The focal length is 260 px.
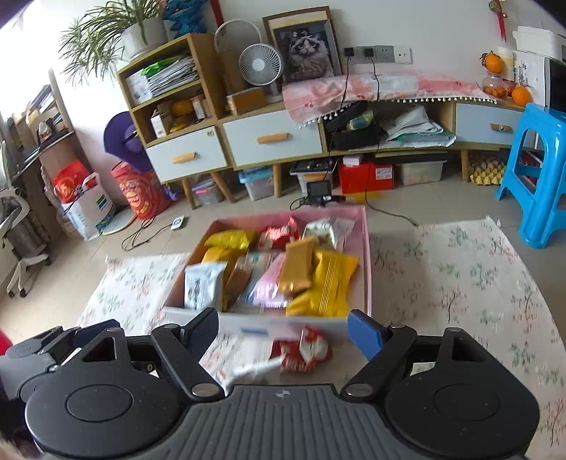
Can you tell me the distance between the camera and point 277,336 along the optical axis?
0.28 metres

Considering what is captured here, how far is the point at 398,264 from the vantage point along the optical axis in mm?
333

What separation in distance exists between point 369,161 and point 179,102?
2.905 ft

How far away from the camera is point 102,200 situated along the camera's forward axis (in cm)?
136.8

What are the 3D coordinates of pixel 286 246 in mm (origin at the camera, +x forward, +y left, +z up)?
(352, -2, 6)

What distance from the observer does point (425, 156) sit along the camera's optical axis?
0.90 metres

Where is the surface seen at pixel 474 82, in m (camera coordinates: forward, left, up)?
(0.770, -0.866, 0.765)

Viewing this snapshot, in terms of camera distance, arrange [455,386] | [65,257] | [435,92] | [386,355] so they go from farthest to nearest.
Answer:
[65,257] > [435,92] > [386,355] > [455,386]

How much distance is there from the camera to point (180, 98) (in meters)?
1.02

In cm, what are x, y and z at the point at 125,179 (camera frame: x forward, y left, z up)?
(117.5, 83.9, 37.2)

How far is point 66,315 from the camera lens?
934mm

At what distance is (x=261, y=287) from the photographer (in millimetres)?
303

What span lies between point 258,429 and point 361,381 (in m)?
0.03

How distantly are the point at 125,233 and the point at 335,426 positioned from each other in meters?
1.55

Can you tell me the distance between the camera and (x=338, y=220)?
0.37m

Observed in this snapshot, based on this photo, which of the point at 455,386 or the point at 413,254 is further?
the point at 413,254

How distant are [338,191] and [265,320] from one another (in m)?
0.91

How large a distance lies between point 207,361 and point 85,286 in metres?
1.20

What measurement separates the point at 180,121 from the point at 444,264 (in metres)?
1.16

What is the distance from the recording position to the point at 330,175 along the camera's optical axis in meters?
1.04

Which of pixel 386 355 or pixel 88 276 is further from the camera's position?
pixel 88 276

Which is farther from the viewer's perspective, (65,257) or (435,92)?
(65,257)

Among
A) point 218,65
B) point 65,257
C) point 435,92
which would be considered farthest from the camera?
point 65,257
